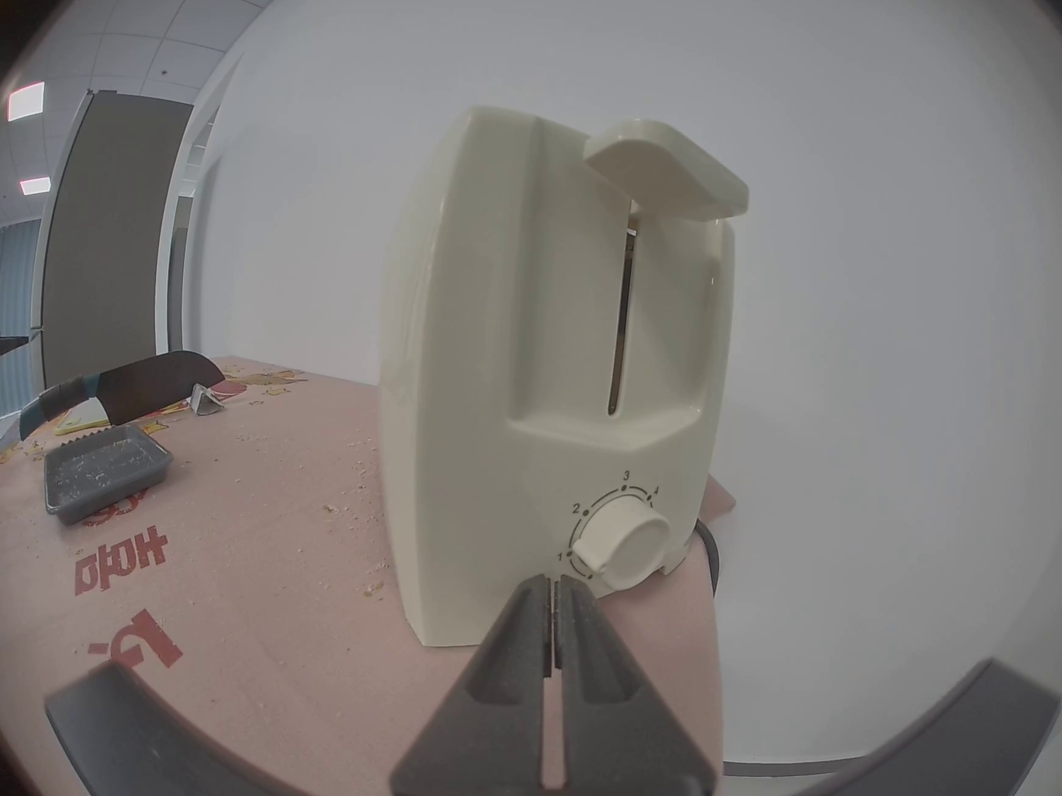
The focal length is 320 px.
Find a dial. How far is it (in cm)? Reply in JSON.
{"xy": [616, 540], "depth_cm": 8.7}
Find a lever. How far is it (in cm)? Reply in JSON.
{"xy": [667, 169], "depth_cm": 5.9}
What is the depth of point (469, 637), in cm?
8.9
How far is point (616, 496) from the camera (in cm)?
9.4
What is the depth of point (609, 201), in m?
0.074
